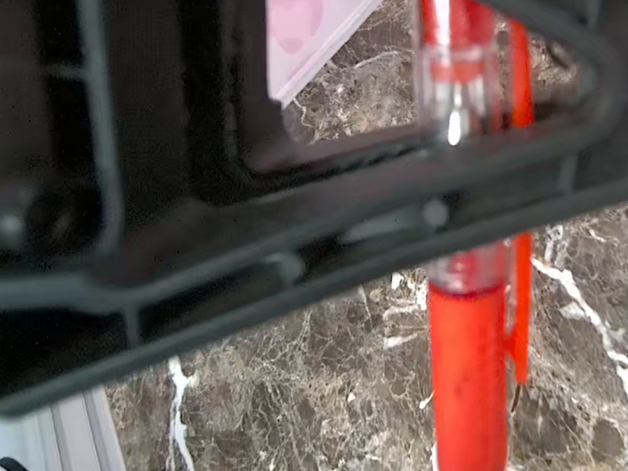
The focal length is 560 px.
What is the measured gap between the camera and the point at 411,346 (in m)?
0.333

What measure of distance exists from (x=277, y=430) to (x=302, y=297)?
33.0cm

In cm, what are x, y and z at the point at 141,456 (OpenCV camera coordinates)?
(-10.7, 13.5, 43.9)

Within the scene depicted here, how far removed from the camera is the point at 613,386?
253 millimetres

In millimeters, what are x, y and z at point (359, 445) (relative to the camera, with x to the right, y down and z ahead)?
(29, 109, 334)

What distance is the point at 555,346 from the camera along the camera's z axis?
27.8cm

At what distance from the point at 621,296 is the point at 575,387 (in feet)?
0.161

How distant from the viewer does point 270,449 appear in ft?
1.222

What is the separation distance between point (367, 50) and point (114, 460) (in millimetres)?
327

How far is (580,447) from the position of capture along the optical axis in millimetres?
256

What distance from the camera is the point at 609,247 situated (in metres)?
0.275

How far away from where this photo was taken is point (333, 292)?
60 millimetres

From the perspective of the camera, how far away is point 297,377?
1.242 ft

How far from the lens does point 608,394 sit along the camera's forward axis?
0.254 metres

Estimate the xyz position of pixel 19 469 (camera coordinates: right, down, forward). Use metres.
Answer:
(-0.176, 0.135, 0.437)
